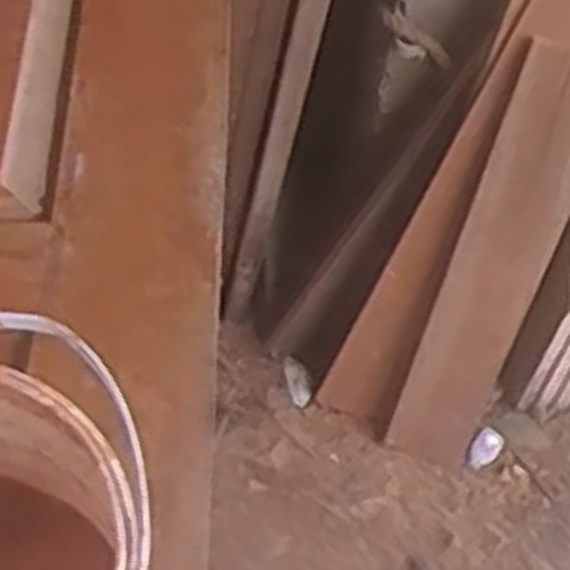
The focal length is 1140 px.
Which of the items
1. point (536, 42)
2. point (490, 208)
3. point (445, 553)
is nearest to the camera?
point (536, 42)

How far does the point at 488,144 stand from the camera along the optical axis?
132.0 centimetres

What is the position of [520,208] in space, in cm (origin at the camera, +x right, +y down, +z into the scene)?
(27.9, -9.1, 136.3)

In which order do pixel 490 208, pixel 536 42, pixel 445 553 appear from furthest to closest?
pixel 445 553
pixel 490 208
pixel 536 42

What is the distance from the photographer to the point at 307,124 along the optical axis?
1413mm

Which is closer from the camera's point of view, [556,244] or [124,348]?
[124,348]

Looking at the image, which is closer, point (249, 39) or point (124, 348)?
point (124, 348)

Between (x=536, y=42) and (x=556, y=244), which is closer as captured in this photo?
(x=536, y=42)

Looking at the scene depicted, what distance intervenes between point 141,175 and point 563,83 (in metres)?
0.615

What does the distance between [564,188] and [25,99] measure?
2.328 ft

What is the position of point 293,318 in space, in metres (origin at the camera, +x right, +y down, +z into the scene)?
(0.011, 0.045, 1.581)

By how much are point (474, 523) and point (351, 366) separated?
10.57 inches

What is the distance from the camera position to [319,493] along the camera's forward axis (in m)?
1.579

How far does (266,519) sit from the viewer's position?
1.563m

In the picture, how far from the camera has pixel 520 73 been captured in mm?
1239

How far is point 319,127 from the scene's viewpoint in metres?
1.420

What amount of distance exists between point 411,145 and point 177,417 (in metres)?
0.758

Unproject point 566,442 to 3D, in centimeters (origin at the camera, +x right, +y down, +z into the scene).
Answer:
(39.5, 22.0, 165.0)

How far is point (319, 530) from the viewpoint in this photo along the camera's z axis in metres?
1.562

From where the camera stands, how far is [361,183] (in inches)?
56.90

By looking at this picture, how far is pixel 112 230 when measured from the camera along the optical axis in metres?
0.785

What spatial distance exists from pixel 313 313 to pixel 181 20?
72.3 cm

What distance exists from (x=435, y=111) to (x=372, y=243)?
201mm
